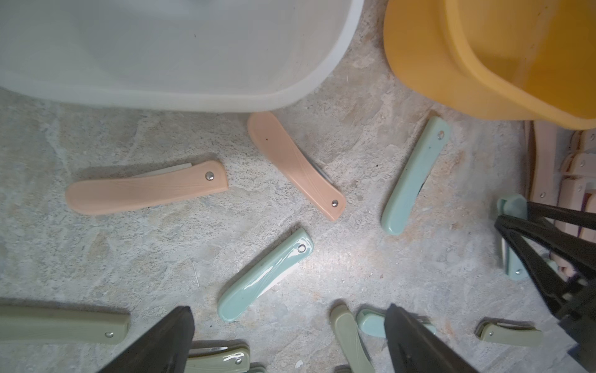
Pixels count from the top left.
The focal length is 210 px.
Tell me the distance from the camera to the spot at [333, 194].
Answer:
6.6 inches.
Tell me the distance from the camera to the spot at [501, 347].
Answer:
10.6 inches.
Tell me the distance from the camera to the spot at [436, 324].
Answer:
9.3 inches.
